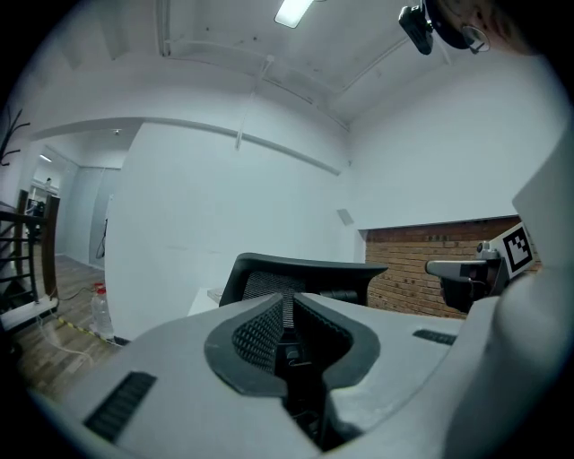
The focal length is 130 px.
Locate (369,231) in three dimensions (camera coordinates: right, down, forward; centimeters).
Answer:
(98.7, 4.8, 150.5)

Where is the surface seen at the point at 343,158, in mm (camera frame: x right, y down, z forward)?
(767, -954, 1659)

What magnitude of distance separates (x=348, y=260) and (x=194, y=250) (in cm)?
155.6

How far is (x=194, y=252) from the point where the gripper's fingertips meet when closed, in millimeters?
1122

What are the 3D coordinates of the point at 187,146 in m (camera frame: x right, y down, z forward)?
(-0.876, -0.714, 0.924)

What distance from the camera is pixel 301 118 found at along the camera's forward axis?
1403 mm

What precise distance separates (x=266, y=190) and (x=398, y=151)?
1.45m

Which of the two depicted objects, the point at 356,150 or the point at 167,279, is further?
the point at 356,150

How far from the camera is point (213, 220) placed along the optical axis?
101.3 cm

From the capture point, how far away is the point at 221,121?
101.3cm

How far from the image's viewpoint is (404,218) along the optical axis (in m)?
1.04

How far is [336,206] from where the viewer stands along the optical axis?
1580 millimetres

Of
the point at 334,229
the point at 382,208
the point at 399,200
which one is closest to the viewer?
the point at 399,200

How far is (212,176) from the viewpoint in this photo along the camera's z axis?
3.342 ft

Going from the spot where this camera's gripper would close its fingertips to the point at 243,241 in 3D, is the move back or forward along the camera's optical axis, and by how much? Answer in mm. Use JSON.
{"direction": "forward", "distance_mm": 998}

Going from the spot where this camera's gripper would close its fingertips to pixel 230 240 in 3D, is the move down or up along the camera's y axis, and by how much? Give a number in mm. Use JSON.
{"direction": "down", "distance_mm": 53}

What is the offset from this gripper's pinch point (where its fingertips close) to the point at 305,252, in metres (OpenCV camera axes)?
(0.170, 0.196, 1.241)

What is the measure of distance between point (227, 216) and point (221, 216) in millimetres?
51

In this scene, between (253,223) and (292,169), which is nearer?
(253,223)

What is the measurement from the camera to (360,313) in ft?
0.20

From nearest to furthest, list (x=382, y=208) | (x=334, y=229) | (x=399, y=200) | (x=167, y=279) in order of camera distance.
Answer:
(x=167, y=279) → (x=399, y=200) → (x=382, y=208) → (x=334, y=229)

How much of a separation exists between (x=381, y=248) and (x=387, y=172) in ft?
2.76

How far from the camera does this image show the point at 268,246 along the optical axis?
1.20 metres

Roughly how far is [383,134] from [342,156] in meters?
0.60

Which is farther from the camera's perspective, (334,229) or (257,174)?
(334,229)

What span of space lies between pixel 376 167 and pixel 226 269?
6.183ft

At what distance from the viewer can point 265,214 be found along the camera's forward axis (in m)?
1.21
